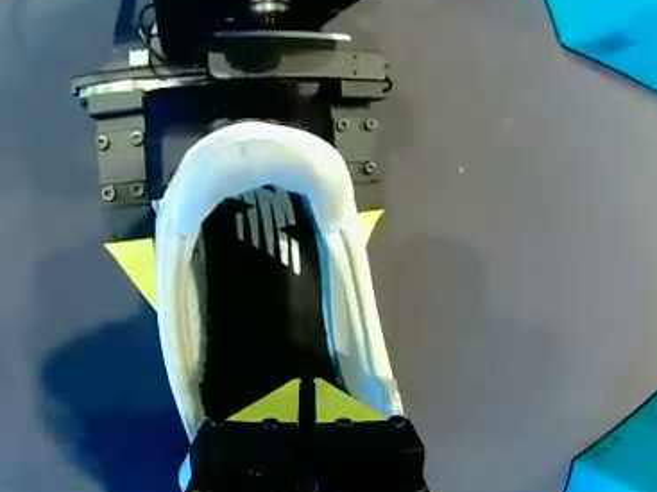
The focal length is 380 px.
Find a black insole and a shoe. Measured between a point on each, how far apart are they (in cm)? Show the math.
Black insole: at (246, 269), depth: about 16.3 cm
Shoe: at (267, 299), depth: about 16.4 cm
Difference in the image plane: about 1.6 cm
Depth difference = 16.4 - 16.3 = 0.1 cm
Total distance = sqrt(difference in the image plane^2 + depth difference^2) = sqrt(1.6^2 + 0.1^2) = 1.6 cm
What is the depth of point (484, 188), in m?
0.233
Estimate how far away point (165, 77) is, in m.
0.130
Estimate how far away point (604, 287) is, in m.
0.269
